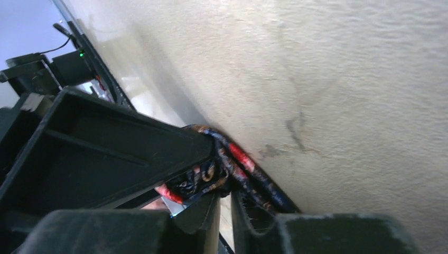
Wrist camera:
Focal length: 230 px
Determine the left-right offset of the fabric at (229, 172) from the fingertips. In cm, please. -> Roughly 0.3 centimeters right.
